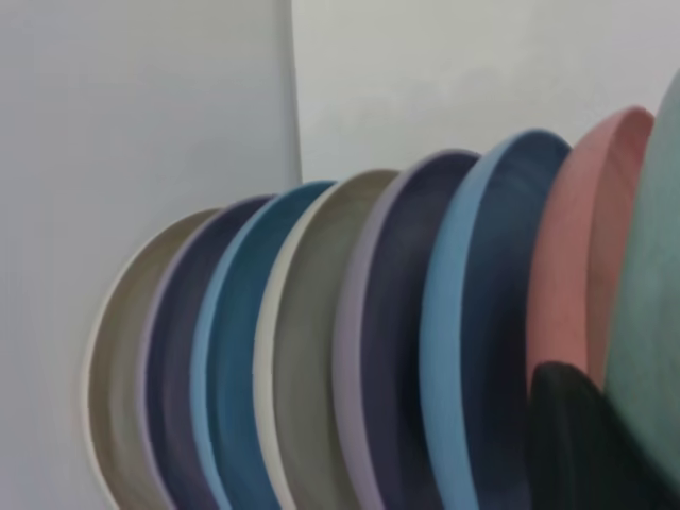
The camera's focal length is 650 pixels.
Operator: Measure the straight-line distance from the surface at column 369, row 112 to the surface at column 333, row 440. No need to be exact. Say it as you would aloud.
Robot: twenty-nine centimetres
Operator: If you stretched a string from the surface at column 222, row 147 straight to the surface at column 167, row 442, how long would it be? No need to be exact. Say it as you would aloud.
Robot: twenty-five centimetres
Operator: How much distance lies between the surface at column 571, row 70 and the surface at column 225, row 108, point to point? No need to be exact. Say it as you would aloud.
Robot: twenty-four centimetres
Operator: What's the camera's distance to the surface at column 333, row 440? No need to be exact. Say it as you would aloud.
Robot: twenty-seven centimetres
Operator: I want to know how far the surface at column 311, row 244 is from the camera. No need to be exact. Say it as you would aloud.
Robot: twenty-nine centimetres
Operator: what is distance of the surface at column 167, row 442 to the camera
No need to be exact. Say it as you would aloud.
Robot: thirty centimetres
